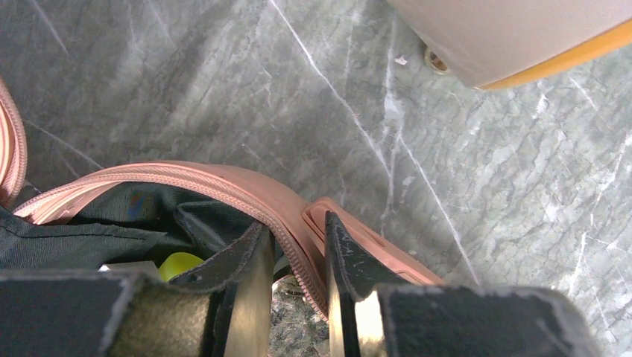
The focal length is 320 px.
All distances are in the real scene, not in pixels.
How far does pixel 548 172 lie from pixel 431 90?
104mm

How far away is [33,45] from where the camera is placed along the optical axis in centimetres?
23.9

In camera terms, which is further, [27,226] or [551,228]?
[551,228]

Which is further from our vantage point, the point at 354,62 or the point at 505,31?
the point at 354,62

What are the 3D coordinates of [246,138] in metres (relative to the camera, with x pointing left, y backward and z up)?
(0.051, -0.239, 0.031)

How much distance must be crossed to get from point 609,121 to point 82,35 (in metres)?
0.39

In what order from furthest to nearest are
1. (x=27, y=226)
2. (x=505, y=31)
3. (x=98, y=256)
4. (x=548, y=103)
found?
(x=548, y=103) > (x=98, y=256) > (x=27, y=226) > (x=505, y=31)

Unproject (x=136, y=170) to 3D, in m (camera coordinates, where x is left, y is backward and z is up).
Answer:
(0.078, -0.139, 0.004)

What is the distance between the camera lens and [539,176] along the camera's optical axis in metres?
0.23

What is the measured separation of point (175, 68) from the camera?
235 mm

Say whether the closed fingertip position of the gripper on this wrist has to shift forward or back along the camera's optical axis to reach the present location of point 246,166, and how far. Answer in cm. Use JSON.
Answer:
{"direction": "forward", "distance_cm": 9.2}

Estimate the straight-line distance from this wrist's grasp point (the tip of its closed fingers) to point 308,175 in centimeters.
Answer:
9.2

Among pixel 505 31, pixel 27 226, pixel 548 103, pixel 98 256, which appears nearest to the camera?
pixel 505 31

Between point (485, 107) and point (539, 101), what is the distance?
0.122ft

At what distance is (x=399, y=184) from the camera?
23.6cm

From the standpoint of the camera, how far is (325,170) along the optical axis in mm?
238

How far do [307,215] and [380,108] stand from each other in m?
0.11

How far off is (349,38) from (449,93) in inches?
3.16

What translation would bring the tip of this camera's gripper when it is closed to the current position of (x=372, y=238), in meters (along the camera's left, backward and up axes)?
(-0.036, -0.020, -0.013)

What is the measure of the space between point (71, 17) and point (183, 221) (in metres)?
0.18

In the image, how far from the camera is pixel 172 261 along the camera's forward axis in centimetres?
22.0

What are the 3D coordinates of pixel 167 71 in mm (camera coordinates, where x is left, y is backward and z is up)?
(109, -236, 81)

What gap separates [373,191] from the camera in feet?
0.78

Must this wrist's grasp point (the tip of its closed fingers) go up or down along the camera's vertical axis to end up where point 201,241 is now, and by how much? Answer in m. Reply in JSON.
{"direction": "down", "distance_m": 0.025}

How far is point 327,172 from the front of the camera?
238 mm

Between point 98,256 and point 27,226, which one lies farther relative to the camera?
point 98,256

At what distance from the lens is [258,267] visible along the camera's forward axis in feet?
0.28
